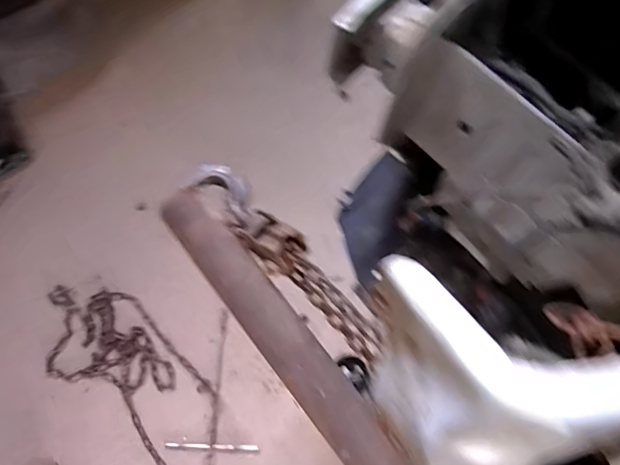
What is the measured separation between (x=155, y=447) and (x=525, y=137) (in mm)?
852

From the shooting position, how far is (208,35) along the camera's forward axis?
168.9 centimetres

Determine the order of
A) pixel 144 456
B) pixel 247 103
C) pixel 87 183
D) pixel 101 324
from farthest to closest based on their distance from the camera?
pixel 247 103, pixel 87 183, pixel 101 324, pixel 144 456

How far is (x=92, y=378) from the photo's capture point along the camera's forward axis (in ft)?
3.007

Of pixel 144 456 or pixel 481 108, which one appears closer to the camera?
pixel 481 108

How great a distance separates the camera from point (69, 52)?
1182 millimetres

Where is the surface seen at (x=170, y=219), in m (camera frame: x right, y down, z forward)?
(-0.172, -0.015, 0.548)

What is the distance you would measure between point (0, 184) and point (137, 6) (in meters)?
0.666

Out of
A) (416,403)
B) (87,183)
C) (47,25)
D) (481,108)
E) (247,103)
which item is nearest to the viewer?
(416,403)

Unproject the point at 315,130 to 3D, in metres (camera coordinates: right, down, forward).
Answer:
(0.017, -0.353, 1.572)

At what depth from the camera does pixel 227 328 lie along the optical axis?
95.9cm

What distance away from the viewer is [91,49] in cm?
122.7

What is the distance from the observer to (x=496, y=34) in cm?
48.9

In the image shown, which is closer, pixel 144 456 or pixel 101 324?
pixel 144 456

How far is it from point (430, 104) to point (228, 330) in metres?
0.637

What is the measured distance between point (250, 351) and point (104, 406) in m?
0.320

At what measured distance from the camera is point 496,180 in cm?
57.3

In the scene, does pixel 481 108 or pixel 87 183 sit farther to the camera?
pixel 87 183

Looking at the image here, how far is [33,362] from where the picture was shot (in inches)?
36.42

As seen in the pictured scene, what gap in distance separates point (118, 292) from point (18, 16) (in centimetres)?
69.2

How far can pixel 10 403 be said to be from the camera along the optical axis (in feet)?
2.963

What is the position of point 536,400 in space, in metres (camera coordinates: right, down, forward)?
(0.098, 0.073, 0.196)

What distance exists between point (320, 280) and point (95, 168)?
104.6cm
